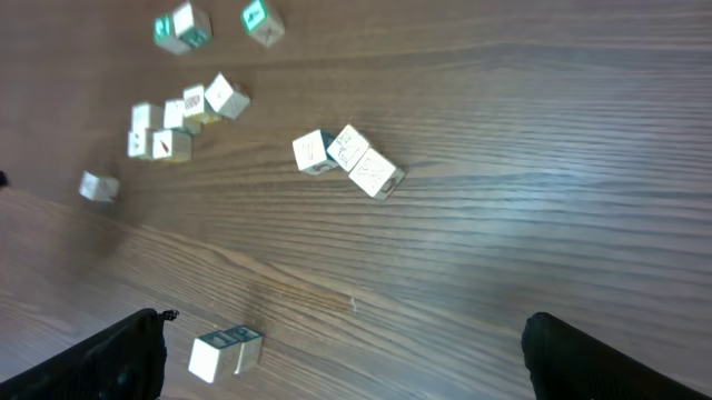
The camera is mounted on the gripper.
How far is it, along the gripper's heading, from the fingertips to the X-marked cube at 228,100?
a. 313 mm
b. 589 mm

a.

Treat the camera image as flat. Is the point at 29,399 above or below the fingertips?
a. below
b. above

a.

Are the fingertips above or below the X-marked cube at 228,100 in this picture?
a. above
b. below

b.

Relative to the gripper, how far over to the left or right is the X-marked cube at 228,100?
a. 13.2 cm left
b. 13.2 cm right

a.

